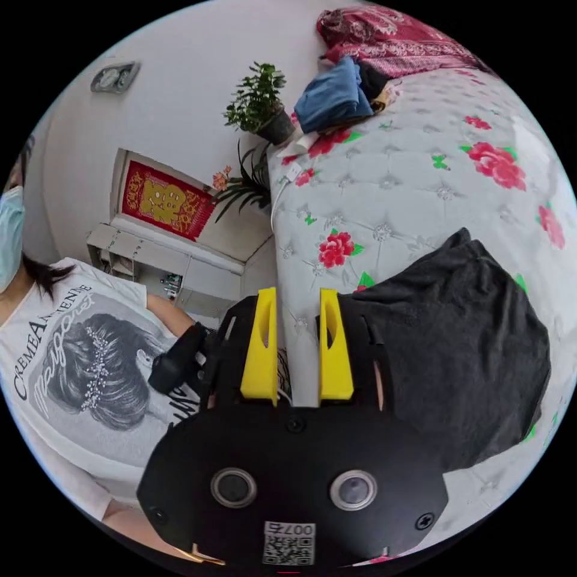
1. depth of the spot at (388, 333)
17.6 centimetres
2. If I'm looking through this camera, how far away is the spot at (434, 296)?
14.8 centimetres
3. How far does the spot at (438, 302) lie from the point of view of this shot?
14.4 centimetres
4. How far do you reckon the spot at (388, 333) is from the spot at (314, 429)?
17.2 centimetres
5. How far back from the lens is the spot at (401, 300)?
17.9 centimetres
6. What's the depth of the spot at (380, 286) in this frame?
20.0 centimetres
